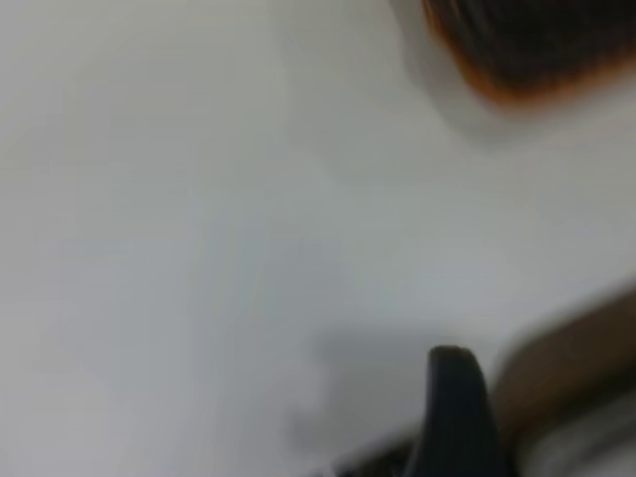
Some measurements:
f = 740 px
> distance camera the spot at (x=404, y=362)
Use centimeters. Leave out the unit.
54.3
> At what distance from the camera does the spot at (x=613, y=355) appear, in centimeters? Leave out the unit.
52.9
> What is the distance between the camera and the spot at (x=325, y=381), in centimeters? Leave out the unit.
54.8
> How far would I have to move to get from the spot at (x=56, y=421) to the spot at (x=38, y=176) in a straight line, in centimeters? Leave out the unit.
18.8
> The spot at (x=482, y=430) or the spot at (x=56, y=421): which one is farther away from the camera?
spot at (x=56, y=421)
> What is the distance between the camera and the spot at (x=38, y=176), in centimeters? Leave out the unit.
59.4
